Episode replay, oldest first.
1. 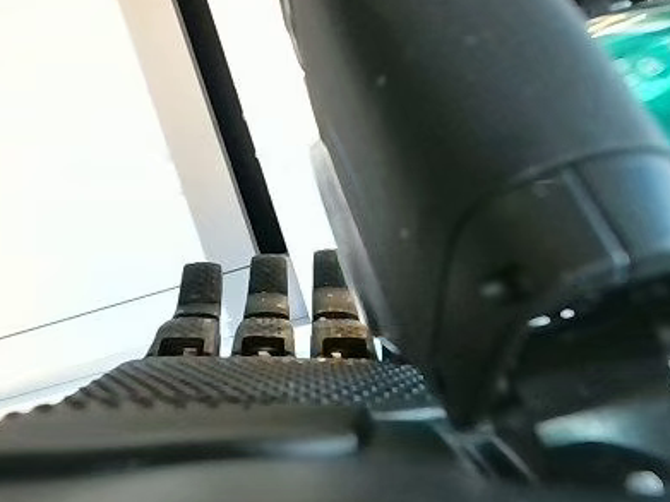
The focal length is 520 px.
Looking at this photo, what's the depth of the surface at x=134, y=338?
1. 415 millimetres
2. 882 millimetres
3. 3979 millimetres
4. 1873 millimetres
1. 415 millimetres
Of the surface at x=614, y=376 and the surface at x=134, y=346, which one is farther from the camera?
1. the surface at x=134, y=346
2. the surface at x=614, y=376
1. the surface at x=134, y=346
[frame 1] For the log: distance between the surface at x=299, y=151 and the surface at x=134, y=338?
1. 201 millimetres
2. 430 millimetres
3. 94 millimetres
1. 201 millimetres
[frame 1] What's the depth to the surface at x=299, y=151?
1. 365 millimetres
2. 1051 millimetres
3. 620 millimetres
1. 365 millimetres
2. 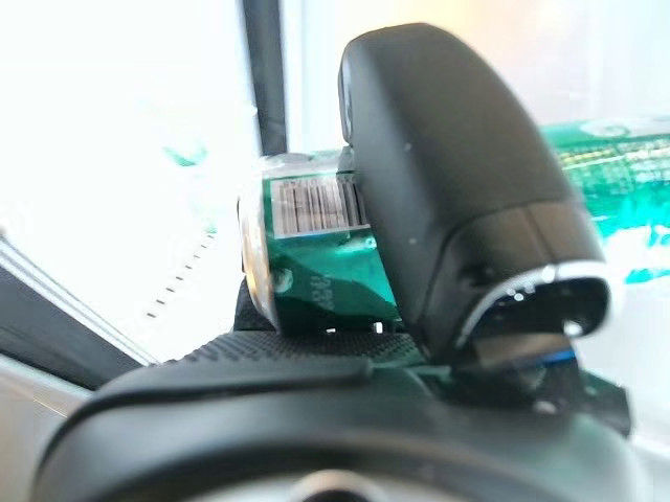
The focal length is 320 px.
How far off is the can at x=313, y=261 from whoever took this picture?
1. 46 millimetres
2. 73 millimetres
2. 73 millimetres
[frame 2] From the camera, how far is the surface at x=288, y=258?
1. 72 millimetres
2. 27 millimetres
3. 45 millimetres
1. 72 millimetres
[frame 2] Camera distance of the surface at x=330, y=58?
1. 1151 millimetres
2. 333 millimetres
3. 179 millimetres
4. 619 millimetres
2. 333 millimetres
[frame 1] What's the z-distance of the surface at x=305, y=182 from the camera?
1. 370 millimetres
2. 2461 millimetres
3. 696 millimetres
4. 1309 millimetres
1. 370 millimetres
